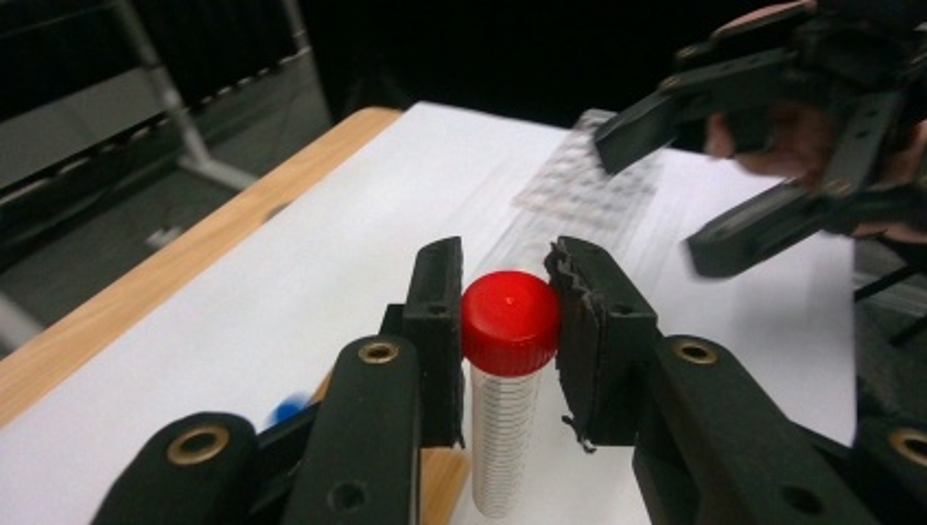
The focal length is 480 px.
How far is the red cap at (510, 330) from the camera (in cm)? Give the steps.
Real span ≈ 2.1 cm
Edge pixels: (510, 272), (510, 375)
Span in the image = 375 - 272 = 103 px
Depth = focal length × real span / span in the image = 480 × 2.1 / 103 = 9.8 cm
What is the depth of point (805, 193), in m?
0.15
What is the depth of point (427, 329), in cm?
7.4
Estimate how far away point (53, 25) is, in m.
1.54
